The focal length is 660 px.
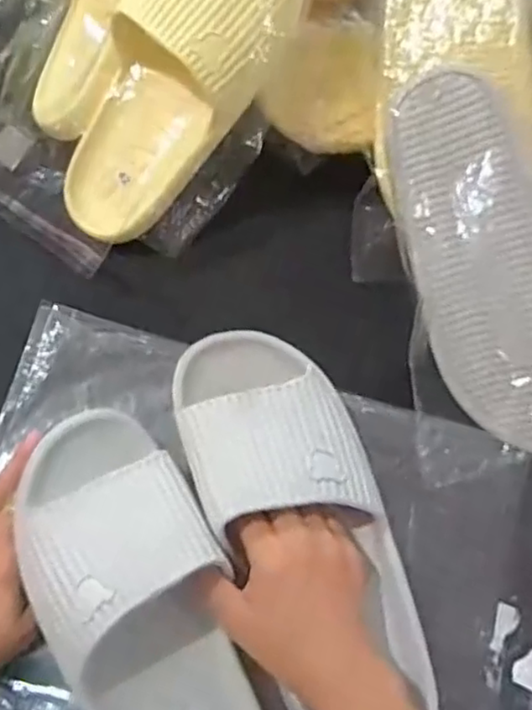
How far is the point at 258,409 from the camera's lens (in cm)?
42.1

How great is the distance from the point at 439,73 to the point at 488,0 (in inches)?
1.93

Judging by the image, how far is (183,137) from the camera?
445 mm

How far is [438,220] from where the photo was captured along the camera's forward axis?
0.449 m

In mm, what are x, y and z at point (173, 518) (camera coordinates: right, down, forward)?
(-55, 92, 382)

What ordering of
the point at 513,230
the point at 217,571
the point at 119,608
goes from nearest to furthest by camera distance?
the point at 119,608 → the point at 217,571 → the point at 513,230

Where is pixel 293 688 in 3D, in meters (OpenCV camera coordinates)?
(0.011, 0.179, 0.378)

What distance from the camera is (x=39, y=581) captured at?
378 millimetres

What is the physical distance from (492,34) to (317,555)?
0.330 metres

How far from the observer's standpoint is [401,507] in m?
0.464

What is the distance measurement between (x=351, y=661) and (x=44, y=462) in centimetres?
21.2

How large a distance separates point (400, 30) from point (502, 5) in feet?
0.195

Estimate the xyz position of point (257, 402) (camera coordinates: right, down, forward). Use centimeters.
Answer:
(-0.8, 2.9, 42.4)

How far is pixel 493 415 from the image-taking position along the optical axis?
1.543 feet

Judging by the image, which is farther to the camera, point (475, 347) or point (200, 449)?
point (475, 347)

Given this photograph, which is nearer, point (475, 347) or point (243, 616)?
point (243, 616)

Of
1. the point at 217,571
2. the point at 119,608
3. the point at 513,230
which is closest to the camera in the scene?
the point at 119,608

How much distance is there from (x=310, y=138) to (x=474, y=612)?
0.337 metres

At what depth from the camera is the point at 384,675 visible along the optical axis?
38.7 cm

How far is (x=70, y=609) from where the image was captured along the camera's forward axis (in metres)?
0.359

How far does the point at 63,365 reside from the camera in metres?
0.460

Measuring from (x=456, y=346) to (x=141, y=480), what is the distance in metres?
0.230

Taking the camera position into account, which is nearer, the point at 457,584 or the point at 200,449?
the point at 200,449
